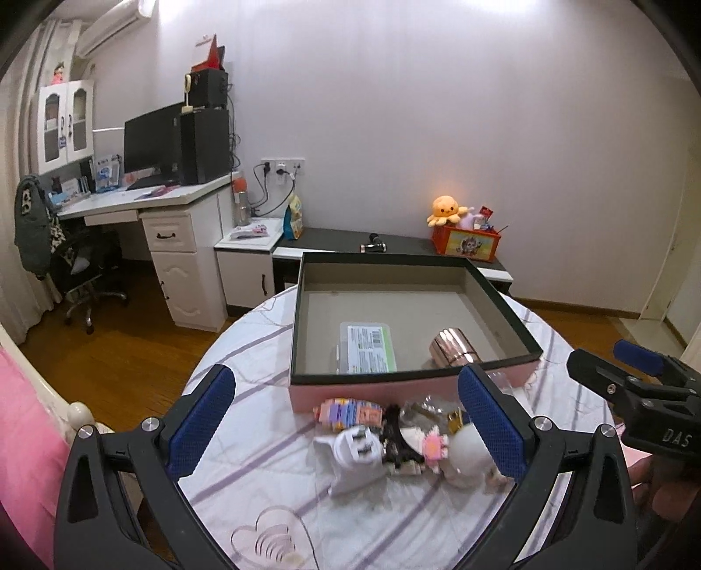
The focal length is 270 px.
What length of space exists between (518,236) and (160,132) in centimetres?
221.7

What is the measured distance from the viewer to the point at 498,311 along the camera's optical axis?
33.9 cm

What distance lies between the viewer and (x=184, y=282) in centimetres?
113.7

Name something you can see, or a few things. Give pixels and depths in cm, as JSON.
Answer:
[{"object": "orange plush", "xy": [447, 211], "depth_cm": 121.6}, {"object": "pastel brick block", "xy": [348, 412], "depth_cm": 19.8}, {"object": "green label", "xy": [367, 347], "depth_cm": 28.0}, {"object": "shallow box", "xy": [412, 382], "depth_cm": 23.1}, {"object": "upright copper cup", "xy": [451, 349], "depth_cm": 27.4}, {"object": "monitor", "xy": [154, 149], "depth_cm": 111.7}]

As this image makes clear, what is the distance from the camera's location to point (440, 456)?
17.9 centimetres

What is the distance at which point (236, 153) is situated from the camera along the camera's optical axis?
129.8 centimetres

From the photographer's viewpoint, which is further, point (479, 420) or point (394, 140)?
point (394, 140)

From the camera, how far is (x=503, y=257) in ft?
4.865

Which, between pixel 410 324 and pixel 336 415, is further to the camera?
pixel 410 324

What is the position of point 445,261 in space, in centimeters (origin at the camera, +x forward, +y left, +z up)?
(43.4, -17.2, 4.6)

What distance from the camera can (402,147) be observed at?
1.232 meters

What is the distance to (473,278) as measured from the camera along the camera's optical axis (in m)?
0.410

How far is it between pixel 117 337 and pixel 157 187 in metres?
0.885

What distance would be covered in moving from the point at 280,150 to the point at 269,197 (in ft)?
0.886

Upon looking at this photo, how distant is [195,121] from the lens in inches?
35.56

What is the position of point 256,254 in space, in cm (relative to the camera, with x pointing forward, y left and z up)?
(119.3, 40.5, 15.6)

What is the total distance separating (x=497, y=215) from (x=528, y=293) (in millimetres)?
655

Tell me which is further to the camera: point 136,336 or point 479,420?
point 136,336
